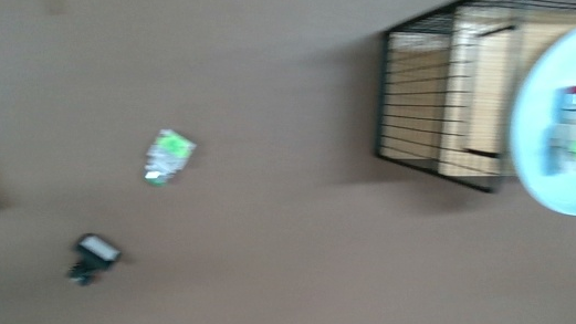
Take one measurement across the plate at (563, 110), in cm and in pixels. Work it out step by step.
Real size ~ 17.0 cm
Edge pixels: (563, 37), (563, 212)
Size in the image = 212 - 37 = 175 px
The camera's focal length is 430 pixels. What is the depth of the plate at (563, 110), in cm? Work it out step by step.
Distance from the camera = focal length * real size / size in the image = 430 * 17.0 / 175 = 41.8 cm
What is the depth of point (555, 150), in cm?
42.1
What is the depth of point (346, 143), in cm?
56.0
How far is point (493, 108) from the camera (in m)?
0.400
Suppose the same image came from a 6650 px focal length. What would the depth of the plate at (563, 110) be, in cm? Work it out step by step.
Distance from the camera = focal length * real size / size in the image = 6650 * 17.0 / 175 = 646.0 cm
